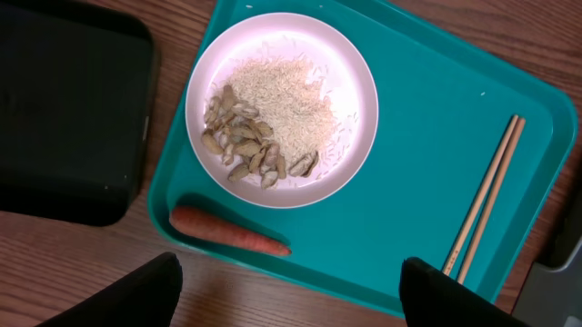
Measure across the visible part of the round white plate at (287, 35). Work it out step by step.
Physical size ≈ 18.6 cm
Opposite edges: (185, 110), (377, 110)
Size in the image = 377 - 185 = 192 px
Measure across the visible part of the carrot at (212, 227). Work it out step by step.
Physical size ≈ 12.3 cm
Opposite edges: (171, 216), (288, 248)
Size in the image = √((288 - 171)² + (248 - 216)²) = 121 px
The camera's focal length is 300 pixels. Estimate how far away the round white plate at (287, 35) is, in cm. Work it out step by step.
Depth = focal length × physical size / size in the image = 300 × 18.6 / 192 = 29.1 cm
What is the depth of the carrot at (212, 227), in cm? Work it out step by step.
Depth = focal length × physical size / size in the image = 300 × 12.3 / 121 = 30.5 cm
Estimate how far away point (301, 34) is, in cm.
28.7
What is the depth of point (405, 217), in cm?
33.7
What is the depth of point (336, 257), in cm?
33.5
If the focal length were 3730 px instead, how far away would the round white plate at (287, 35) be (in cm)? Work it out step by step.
Depth = focal length × physical size / size in the image = 3730 × 18.6 / 192 = 361.3 cm
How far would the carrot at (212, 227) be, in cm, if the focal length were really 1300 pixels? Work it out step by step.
Depth = focal length × physical size / size in the image = 1300 × 12.3 / 121 = 132.1 cm
